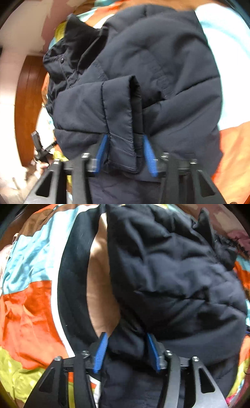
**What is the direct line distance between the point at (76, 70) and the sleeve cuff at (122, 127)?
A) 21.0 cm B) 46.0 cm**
A

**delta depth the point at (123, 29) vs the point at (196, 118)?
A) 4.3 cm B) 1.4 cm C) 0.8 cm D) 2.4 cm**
A

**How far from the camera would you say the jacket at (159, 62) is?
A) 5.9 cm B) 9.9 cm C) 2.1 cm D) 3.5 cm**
B

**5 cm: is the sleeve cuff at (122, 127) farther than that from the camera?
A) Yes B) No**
A

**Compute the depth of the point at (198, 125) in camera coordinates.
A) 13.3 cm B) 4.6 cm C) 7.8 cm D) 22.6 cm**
C

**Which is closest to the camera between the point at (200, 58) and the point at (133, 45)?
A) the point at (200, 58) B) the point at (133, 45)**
A

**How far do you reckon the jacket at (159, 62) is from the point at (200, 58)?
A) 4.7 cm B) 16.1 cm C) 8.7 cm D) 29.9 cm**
A

